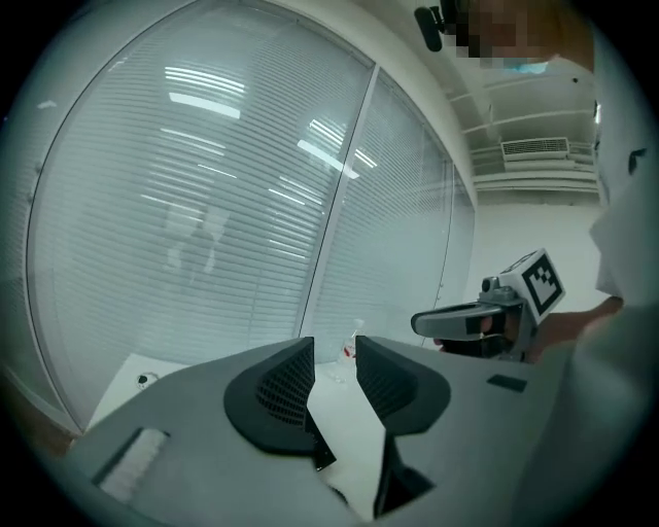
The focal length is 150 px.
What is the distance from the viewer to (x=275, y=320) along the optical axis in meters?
0.472

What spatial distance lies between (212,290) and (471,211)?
251.9cm

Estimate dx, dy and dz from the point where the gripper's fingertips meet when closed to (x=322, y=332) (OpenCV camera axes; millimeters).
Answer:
(-37, 221, 464)

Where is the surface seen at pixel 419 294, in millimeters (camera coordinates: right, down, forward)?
(576, 208, 913)

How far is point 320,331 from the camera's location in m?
0.569

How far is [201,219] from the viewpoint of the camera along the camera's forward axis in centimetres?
32.4

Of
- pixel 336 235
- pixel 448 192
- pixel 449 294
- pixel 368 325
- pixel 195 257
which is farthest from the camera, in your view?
pixel 449 294

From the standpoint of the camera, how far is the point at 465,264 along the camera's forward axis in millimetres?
1492

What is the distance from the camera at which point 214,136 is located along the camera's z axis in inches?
11.64

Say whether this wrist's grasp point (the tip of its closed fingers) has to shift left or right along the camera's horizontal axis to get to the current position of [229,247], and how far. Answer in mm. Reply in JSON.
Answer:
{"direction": "left", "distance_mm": 281}

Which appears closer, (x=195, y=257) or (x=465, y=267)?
(x=195, y=257)

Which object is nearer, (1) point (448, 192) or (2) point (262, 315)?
(2) point (262, 315)

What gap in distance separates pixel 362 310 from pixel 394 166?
0.728 metres

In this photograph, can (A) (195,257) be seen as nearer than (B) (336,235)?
Yes

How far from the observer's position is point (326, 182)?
0.509 metres

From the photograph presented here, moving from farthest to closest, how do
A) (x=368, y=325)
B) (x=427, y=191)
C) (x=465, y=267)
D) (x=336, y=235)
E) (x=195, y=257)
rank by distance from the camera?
(x=465, y=267) > (x=427, y=191) > (x=368, y=325) > (x=336, y=235) > (x=195, y=257)

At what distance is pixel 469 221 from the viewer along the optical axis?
1.469 meters

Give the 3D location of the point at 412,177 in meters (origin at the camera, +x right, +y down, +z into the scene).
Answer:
(0.471, -0.492, 0.767)

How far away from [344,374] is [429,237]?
36.59 inches

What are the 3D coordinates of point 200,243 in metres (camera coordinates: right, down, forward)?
(-0.336, -0.050, 0.331)

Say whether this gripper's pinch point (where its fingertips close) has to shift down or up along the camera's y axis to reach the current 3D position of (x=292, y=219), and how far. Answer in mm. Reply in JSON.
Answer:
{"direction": "up", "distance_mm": 188}

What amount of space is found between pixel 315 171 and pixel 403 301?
78.3cm

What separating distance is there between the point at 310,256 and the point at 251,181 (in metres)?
0.291

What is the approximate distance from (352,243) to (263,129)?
49.8cm

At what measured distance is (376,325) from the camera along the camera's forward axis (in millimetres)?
735

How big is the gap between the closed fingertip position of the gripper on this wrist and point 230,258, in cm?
39.5

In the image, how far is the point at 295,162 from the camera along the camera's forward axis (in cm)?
43.8
